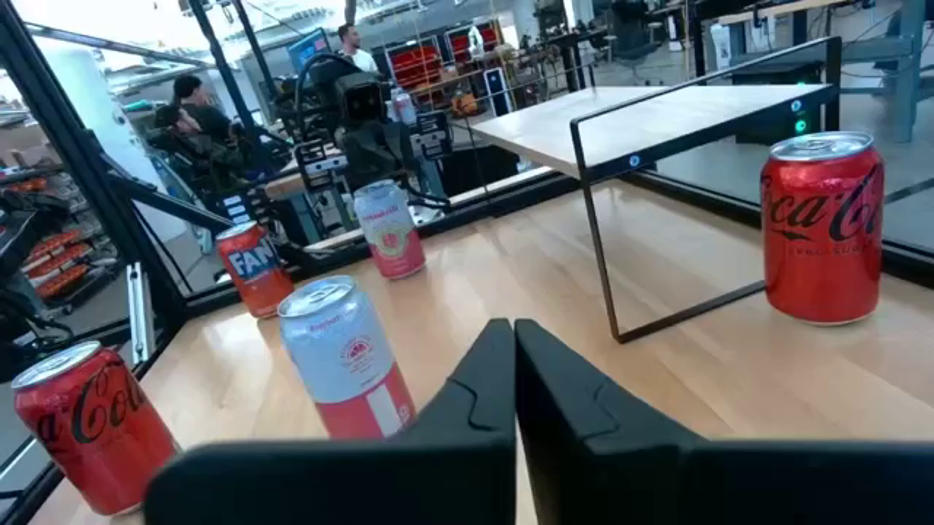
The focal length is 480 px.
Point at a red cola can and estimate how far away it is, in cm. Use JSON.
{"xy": [822, 172], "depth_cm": 28.2}
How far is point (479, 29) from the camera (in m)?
4.10
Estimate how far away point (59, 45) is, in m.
3.65
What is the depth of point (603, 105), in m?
0.54
